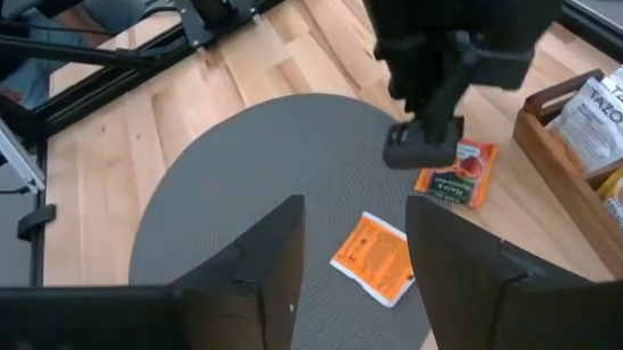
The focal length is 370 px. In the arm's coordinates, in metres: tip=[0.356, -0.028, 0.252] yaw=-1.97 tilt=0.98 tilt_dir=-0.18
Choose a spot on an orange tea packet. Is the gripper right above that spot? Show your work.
Orange tea packet: at (457, 184)
Going straight down, the gripper lands at: (428, 328)
Gap right in the image ≈ 0.048 m
Gap up in the image ≈ 0.131 m
Image right, in the arm's axes = (cos(yaw), sin(yaw)) = (cos(-1.97), sin(-1.97)) = (-0.389, -0.921)
Image up, in the arm's axes = (-sin(yaw), cos(yaw)) = (0.921, -0.389)
Move = gap right * image right + gap up * image up = 0.048 * (-0.389, -0.921) + 0.131 * (0.921, -0.389) = (0.102, -0.095) m
Target = tip + move = (0.356, -0.028) + (0.102, -0.095) = (0.458, -0.123) m
Distance to move = sqrt(0.102^2 + (-0.095)^2) = 0.139 m
Lined up (within 0.02 m)? 0.139 >= 0.02, so no
